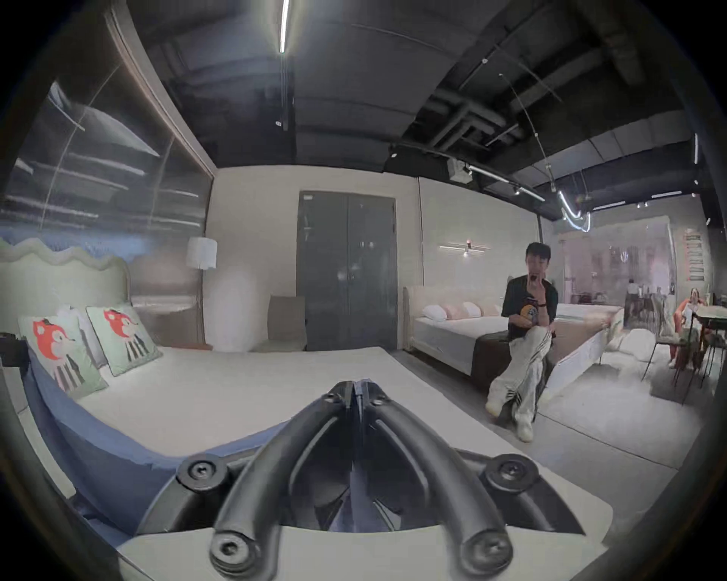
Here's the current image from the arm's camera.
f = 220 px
Guess how far the point at (x=461, y=393) is from the lens. Give it in m.
1.63 metres
Which object, the point at (x=219, y=198) or the point at (x=470, y=228), has more distance to the camera?
the point at (x=470, y=228)
Depth of the point at (x=390, y=255) from the viewer (m)?
3.10 metres
